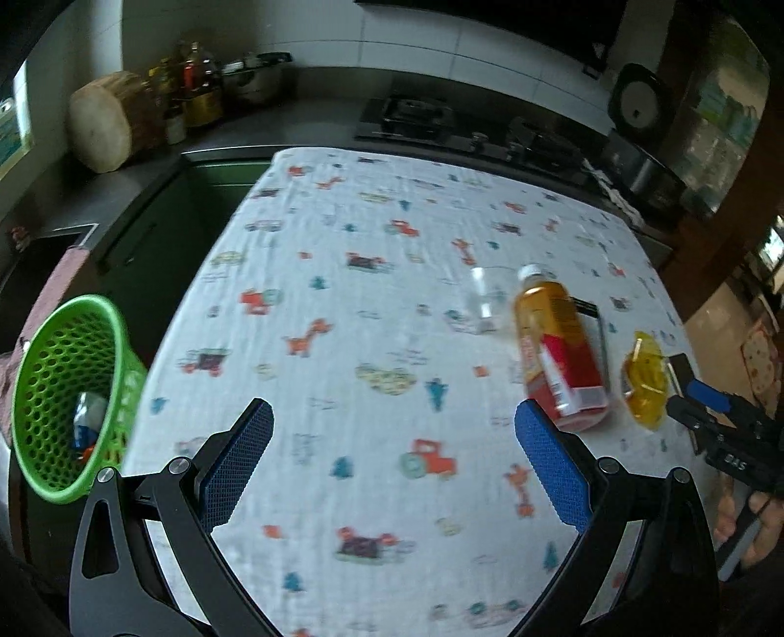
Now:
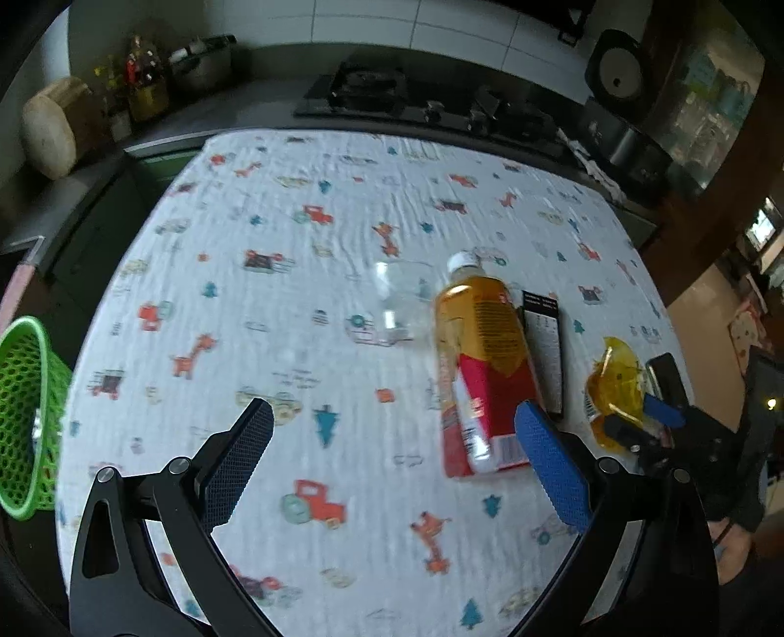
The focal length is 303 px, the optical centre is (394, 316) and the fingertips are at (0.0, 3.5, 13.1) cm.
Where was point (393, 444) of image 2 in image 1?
[489, 409]
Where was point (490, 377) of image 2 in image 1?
[567, 350]
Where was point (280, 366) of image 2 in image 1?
[394, 347]
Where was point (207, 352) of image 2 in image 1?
[323, 334]
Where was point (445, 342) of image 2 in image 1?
[528, 328]
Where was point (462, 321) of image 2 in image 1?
[541, 311]
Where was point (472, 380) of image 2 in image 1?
[555, 352]
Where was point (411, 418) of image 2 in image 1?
[501, 389]
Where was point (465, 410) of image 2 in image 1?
[552, 372]
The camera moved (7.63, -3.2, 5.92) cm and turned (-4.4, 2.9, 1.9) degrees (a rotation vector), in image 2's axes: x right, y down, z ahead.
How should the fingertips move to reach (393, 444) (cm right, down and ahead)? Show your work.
Match in image 1: (489, 409)
Lens distortion: too large to triangulate
Estimated depth ≈ 20.7 cm
Right of the camera ≈ -0.1 cm
Down from the camera ≈ 9.3 cm
Offset = (right, down, depth) - fingertips = (-0.1, 9.3, 20.7) - (0.0, 3.5, 13.1) = (-0.1, 5.8, 7.6) cm
Between the fingers? no
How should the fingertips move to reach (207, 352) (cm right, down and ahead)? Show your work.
Match in image 1: (323, 334)
Lens distortion: too large to triangulate
Estimated depth ≈ 21.8 cm
Right of the camera ≈ -15.7 cm
Down from the camera ≈ 3.0 cm
Offset = (right, down, depth) - fingertips = (-15.7, 3.0, 21.8) - (0.0, 3.5, 13.1) = (-15.7, -0.5, 8.7) cm
Between the fingers? no
